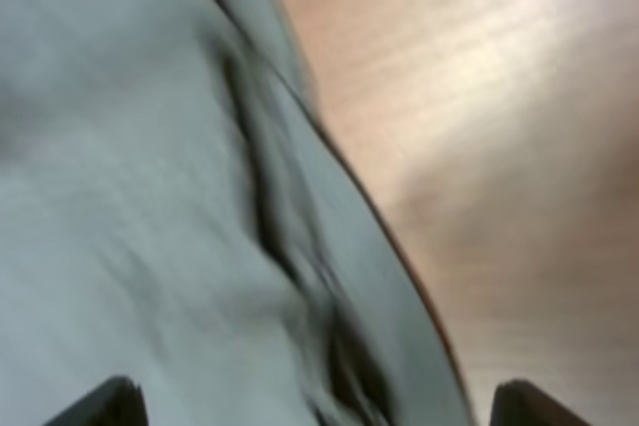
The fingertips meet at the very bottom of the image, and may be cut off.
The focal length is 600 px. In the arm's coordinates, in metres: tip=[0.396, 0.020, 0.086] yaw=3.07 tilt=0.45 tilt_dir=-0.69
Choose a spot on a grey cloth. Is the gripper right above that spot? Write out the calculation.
Grey cloth: pixel (50, 204)
Spot straight below the gripper: (430, 258)
Offset right in the image ≈ -0.153 m
Offset up in the image ≈ 0.004 m
Image right, in the arm's axes = (cos(yaw), sin(yaw)) = (cos(3.07), sin(3.07)) = (-0.997, 0.072)
Image up, in the arm's axes = (-sin(yaw), cos(yaw)) = (-0.072, -0.997)
Move = offset right × image right + offset up × image up = -0.153 × (-0.997, 0.072) + 0.004 × (-0.072, -0.997) = (0.152, -0.015) m
Target = tip + move = (0.396, 0.020) + (0.152, -0.015) = (0.548, 0.005) m
Distance to move = √(0.152² + (-0.015)²) = 0.153 m
Lined up (within 0.02 m)? 0.153 ≥ 0.02, so no
